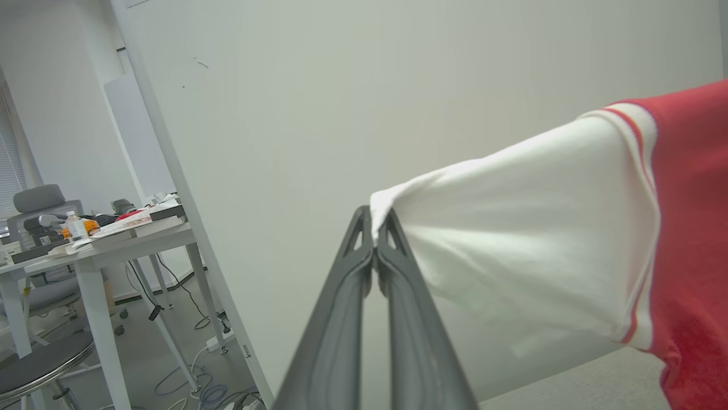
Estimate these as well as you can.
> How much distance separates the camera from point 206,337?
Approx. 159.8 centimeters
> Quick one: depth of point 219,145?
Approx. 47.3 centimeters
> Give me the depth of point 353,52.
Approx. 44.7 centimeters
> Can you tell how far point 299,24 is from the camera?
Approx. 43.4 centimeters
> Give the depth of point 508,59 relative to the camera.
Approx. 46.2 centimeters
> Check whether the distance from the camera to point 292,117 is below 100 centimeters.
Yep
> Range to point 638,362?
Approx. 44.4 centimeters
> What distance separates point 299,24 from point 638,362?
Approx. 79.7 centimeters
